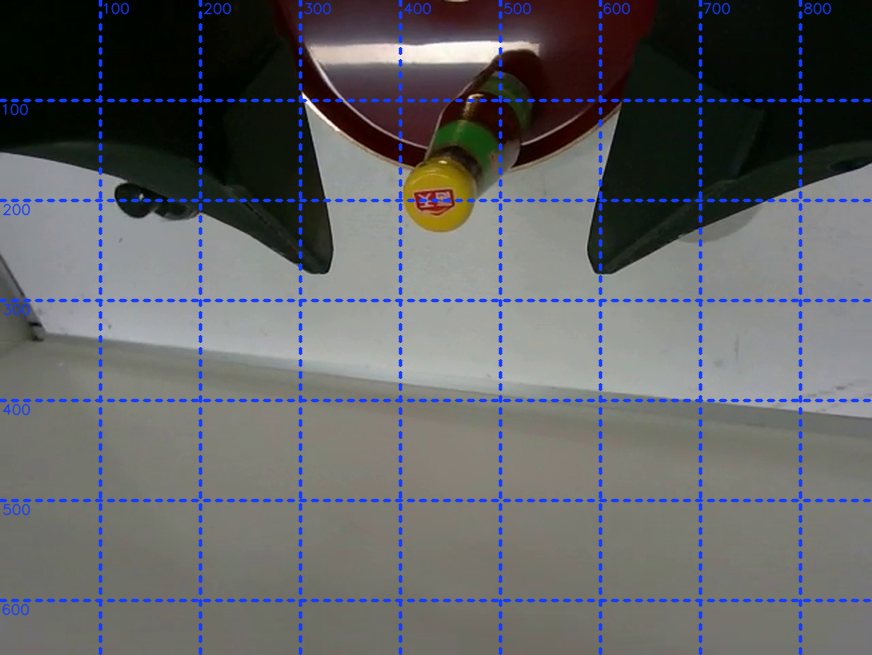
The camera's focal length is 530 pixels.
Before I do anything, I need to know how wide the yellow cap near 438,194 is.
It measures about 3.3 cm.
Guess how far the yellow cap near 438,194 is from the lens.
I'd estimate 24.1 cm.
